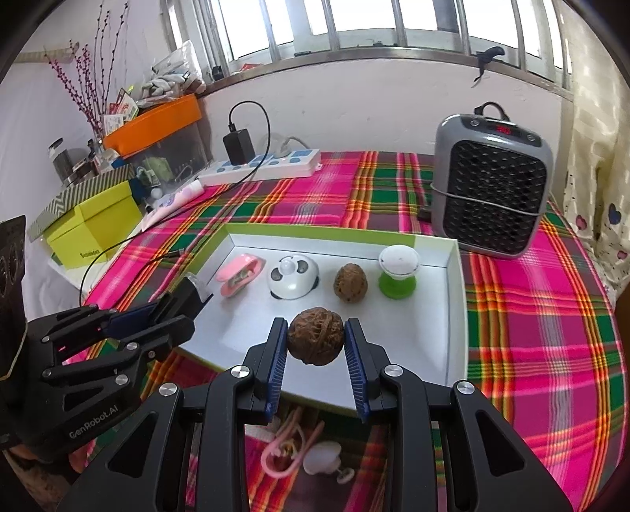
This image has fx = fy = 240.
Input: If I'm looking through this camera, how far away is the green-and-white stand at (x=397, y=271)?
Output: 0.171 meters
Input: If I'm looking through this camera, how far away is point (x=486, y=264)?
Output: 0.193 meters
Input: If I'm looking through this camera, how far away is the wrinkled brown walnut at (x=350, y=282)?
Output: 0.179 meters
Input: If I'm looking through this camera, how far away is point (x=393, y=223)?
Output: 0.258 meters
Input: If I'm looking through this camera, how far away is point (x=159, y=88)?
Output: 0.337 meters
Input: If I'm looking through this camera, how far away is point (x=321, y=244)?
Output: 0.231 meters
